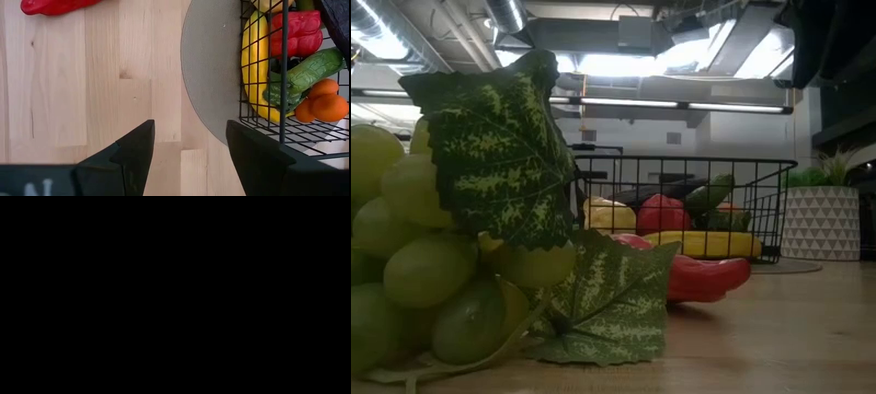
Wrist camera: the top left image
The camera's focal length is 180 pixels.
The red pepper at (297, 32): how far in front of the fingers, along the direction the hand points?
about 15.3 cm
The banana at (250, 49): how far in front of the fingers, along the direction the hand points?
about 18.8 cm
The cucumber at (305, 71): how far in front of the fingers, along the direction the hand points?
about 11.7 cm
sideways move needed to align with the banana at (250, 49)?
10.8 cm to the right
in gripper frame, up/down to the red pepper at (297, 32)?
5.5 cm up
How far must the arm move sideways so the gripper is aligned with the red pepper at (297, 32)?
15.3 cm to the right
